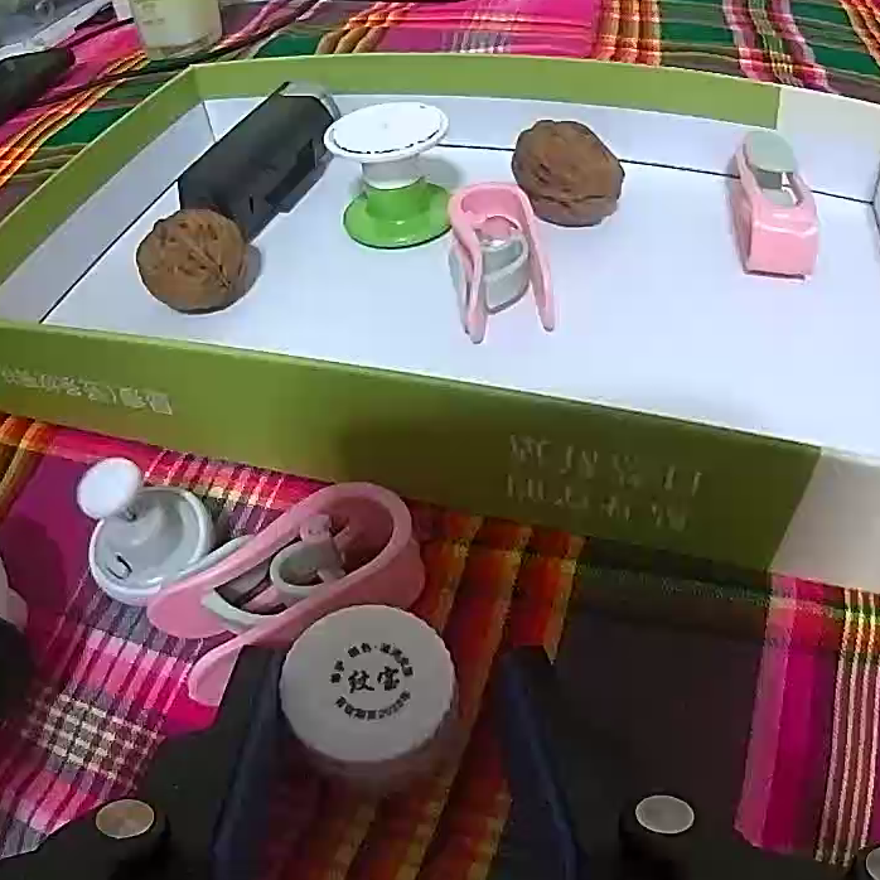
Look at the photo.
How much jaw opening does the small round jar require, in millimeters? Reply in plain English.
Best guess: 26 mm.

